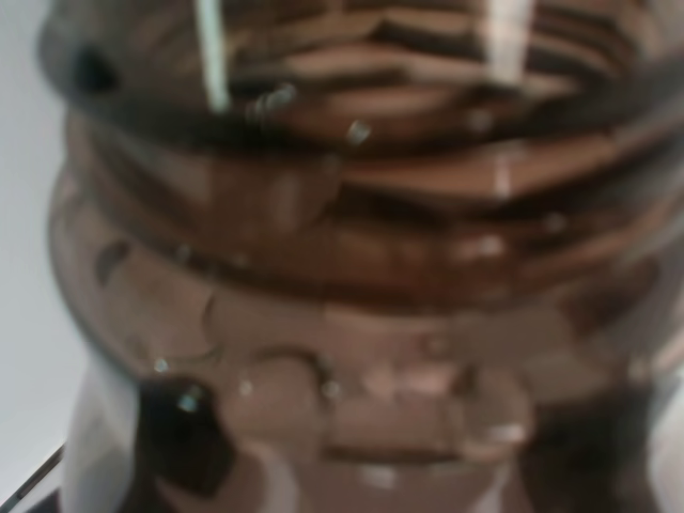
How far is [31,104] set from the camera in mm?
326

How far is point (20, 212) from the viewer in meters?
0.324
